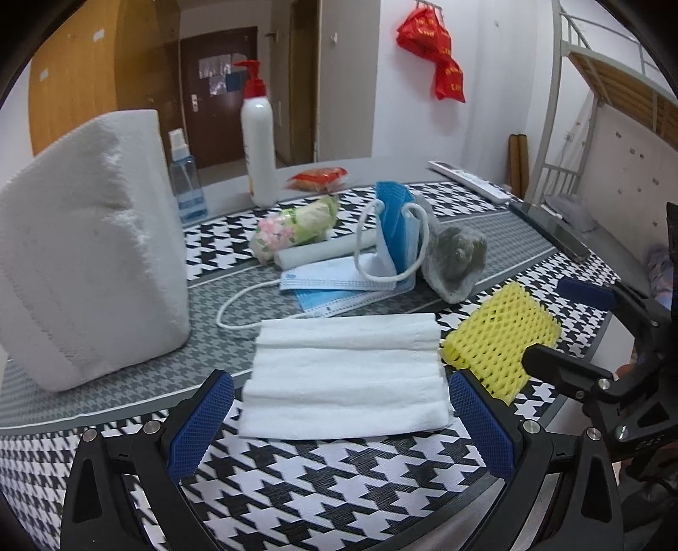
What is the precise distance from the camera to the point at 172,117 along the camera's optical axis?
1872mm

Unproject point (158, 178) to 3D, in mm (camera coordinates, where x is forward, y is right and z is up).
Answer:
(159, -150, 96)

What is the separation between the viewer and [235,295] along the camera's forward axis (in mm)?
201

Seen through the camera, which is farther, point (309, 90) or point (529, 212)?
point (309, 90)

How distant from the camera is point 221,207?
32.8cm

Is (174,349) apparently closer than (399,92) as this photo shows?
Yes

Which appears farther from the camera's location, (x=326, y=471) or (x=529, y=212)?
(x=529, y=212)

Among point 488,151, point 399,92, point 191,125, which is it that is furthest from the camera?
point 191,125

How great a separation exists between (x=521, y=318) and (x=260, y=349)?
0.638ft

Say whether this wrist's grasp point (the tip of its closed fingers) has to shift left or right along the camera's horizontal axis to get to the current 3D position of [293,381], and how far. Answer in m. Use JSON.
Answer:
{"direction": "left", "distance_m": 0.027}

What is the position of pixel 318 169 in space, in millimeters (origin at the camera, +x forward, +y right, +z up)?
(367, -35, 192)

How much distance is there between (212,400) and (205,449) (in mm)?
21

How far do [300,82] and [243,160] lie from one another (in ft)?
4.909

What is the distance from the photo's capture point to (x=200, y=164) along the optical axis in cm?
291.6

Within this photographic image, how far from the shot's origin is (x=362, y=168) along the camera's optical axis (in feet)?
1.458

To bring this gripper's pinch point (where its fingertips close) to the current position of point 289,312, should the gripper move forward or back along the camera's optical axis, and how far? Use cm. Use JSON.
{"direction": "forward", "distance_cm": 6.2}

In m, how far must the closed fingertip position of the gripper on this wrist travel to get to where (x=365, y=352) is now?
0.030

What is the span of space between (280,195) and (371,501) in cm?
36.4

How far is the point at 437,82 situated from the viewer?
103.9 cm

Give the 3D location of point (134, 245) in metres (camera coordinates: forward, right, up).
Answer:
(0.103, -0.108, 0.026)

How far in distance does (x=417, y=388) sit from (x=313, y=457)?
7.0 cm

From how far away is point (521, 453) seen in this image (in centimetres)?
5.3

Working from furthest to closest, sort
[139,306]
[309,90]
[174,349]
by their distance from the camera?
[309,90]
[174,349]
[139,306]

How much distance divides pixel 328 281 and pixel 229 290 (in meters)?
0.084

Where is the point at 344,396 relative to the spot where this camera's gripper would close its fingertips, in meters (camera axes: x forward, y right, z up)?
(0.006, 0.002, -0.021)

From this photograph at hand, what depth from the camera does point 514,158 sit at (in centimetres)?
163.4

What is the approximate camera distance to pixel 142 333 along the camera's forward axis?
0.442 feet
